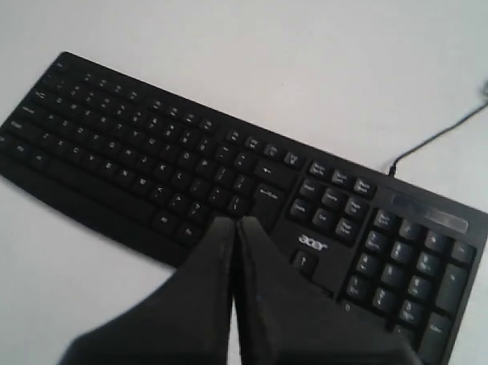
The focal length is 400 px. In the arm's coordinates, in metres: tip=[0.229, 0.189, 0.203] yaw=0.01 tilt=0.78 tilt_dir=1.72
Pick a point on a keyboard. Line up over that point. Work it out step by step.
Keyboard: at (132, 159)
Going straight down, the gripper lands at: (262, 307)
Gap right in the picture ≈ -0.117 m
Gap up in the picture ≈ 0.127 m
Picture right, in the arm's axes = (cos(yaw), sin(yaw)) = (cos(0.01), sin(0.01)) = (1.000, 0.010)
Picture up, in the arm's axes = (-sin(yaw), cos(yaw)) = (-0.010, 1.000)
Move = gap right × picture right + gap up × picture up = -0.117 × (1.000, 0.010) + 0.127 × (-0.010, 1.000) = (-0.118, 0.126) m
Goal = tip + move = (0.229, 0.189) + (-0.118, 0.126) = (0.111, 0.315) m
Distance to move = √((-0.118)² + 0.126²) = 0.173 m
Lined up to begin with (within 0.02 m)? 0.173 ≥ 0.02, so no
